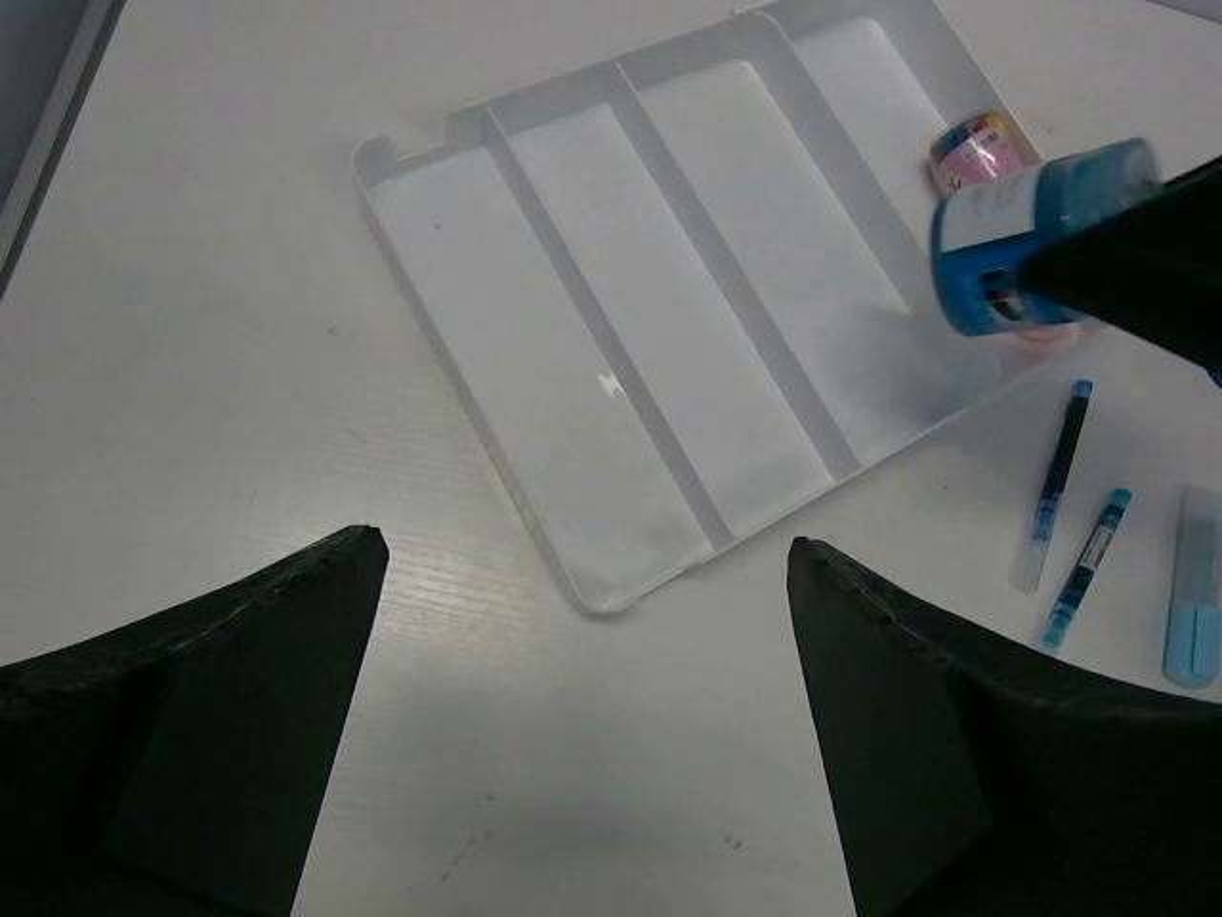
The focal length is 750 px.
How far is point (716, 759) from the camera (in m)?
0.36
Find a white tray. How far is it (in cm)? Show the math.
Pixel: (655, 249)
Edge pixels: (626, 56), (850, 475)
Span in pixels = √((850 - 626)² + (475 - 56)²) = 475 px
Physical span ≈ 27.1 cm
Depth = focal length · physical span / span in pixels = 750 · 27.1 / 475 = 42.8 cm
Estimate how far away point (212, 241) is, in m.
0.38
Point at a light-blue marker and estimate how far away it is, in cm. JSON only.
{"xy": [1072, 597], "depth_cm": 41.8}
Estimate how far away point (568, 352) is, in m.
0.40
